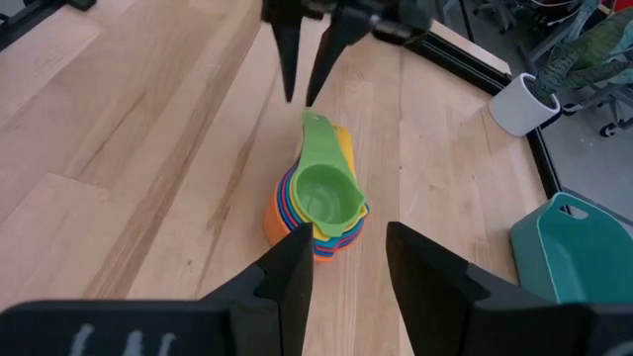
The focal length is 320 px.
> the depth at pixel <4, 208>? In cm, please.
Looks like 22.0cm.
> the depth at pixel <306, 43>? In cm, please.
Looks like 46.6cm.
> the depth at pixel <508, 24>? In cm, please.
Looks like 331.5cm.
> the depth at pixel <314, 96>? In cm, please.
Looks like 26.1cm.
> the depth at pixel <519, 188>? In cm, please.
Looks like 50.8cm.
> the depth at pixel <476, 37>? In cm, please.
Looks like 296.9cm.
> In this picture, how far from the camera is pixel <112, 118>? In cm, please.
Its depth is about 28.7cm.
